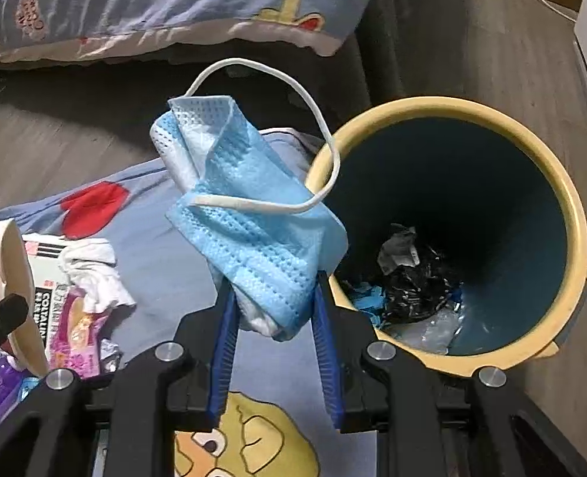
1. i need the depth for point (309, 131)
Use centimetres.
The camera is 65.2 cm from point (309, 131).
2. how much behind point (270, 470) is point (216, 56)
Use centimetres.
Around 29.5 cm deeper.
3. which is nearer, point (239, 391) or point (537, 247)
The nearer one is point (239, 391).
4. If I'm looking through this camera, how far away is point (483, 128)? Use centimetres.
About 31.4 cm from the camera.
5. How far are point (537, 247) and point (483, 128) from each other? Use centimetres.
About 13.2 cm, straight-line.
